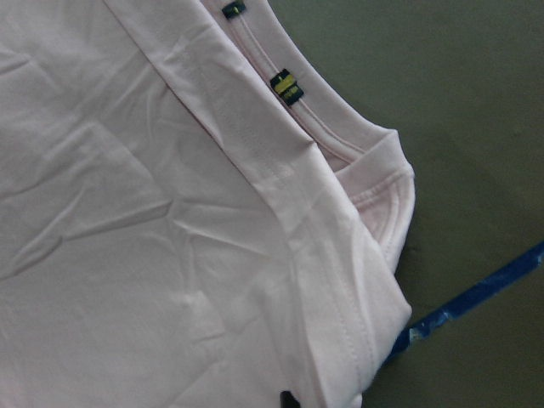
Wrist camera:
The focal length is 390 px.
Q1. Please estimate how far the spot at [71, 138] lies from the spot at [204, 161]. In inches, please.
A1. approx. 3.2 inches

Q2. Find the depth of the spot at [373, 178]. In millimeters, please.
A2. approx. 201 millimeters

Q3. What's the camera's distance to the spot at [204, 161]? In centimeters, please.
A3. approx. 21.8 centimeters

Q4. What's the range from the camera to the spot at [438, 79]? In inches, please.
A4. approx. 8.0 inches

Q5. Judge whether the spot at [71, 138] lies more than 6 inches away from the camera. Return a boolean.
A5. true

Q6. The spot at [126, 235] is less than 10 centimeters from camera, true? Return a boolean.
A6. false

